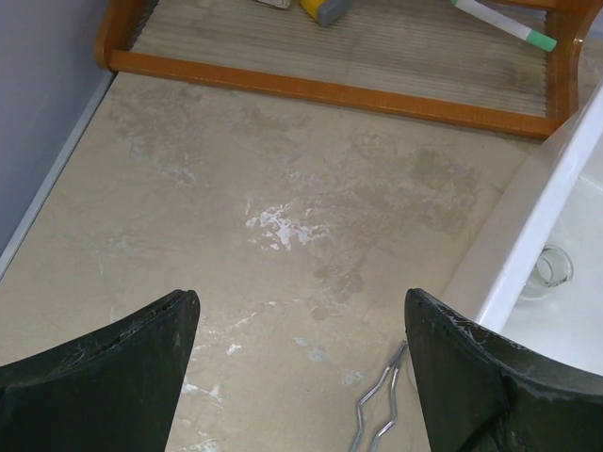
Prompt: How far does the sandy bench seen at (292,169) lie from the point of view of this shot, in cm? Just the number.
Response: 41

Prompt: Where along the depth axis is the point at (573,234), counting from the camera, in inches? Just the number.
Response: 15

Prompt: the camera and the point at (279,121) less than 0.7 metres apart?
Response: Yep

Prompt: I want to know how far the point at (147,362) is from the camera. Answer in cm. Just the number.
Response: 11

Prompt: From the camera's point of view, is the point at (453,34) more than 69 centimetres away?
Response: Nope

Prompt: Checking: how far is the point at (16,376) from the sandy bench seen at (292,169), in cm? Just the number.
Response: 35

